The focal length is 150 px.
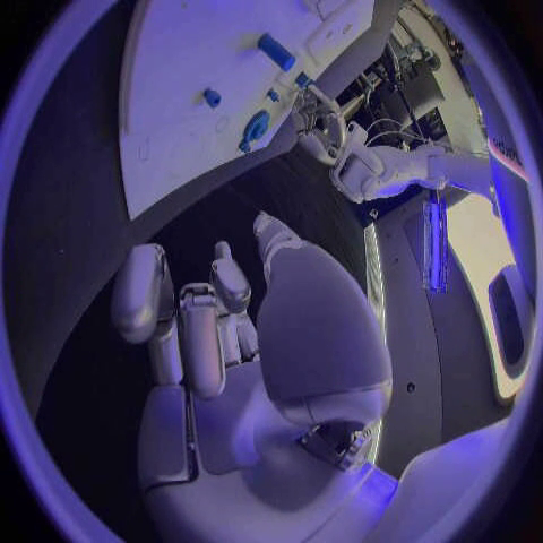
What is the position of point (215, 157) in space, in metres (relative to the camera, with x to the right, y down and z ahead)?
(-0.093, -0.164, 0.235)

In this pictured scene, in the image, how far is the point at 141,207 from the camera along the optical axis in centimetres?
15.6

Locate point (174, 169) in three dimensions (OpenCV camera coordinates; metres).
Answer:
(-0.126, -0.111, 0.166)

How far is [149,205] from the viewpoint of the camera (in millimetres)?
168

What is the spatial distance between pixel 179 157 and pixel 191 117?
0.165 feet

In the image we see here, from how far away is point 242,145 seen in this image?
0.26 m

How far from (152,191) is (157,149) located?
56mm

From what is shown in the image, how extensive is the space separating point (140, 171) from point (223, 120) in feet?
0.41

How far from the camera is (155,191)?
162 millimetres

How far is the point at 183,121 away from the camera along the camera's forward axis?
118 millimetres

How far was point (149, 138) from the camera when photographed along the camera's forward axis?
0.320ft

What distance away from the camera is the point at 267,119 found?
0.24m

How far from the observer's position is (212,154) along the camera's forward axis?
0.714 feet

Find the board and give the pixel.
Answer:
(192, 91)

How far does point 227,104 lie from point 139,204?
6.05 inches
